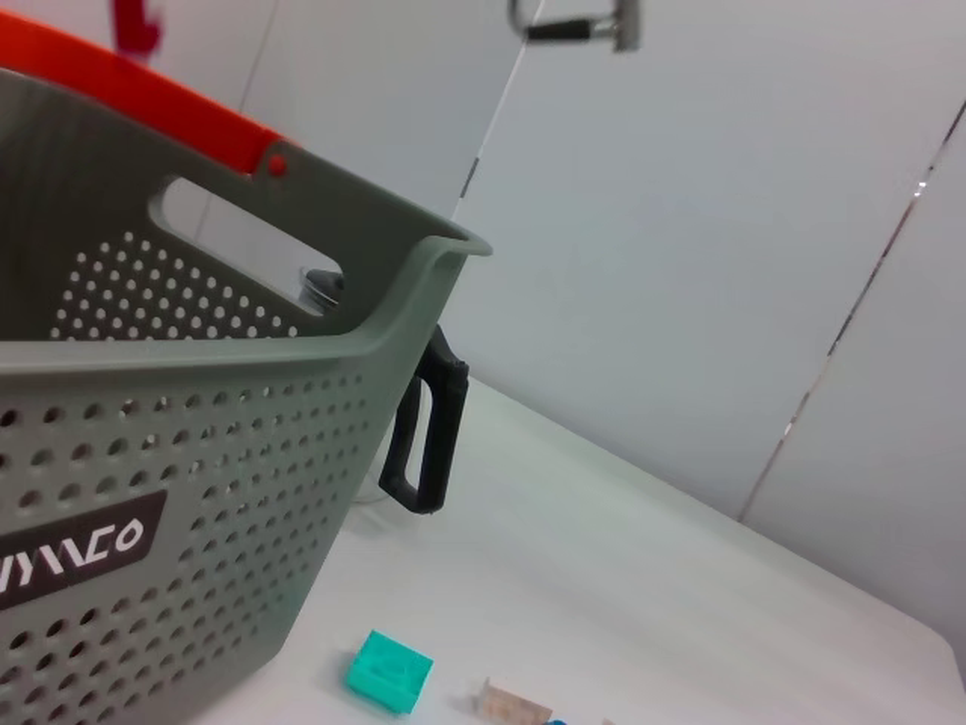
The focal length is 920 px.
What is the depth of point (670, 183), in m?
0.872
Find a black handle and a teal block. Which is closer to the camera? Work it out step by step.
Black handle: at (444, 373), depth ~ 51.2 cm
Teal block: at (387, 672), depth ~ 39.6 cm
Comparison: 39.6 < 51.2
Answer: teal block
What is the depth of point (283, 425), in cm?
27.6
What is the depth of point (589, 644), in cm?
52.0
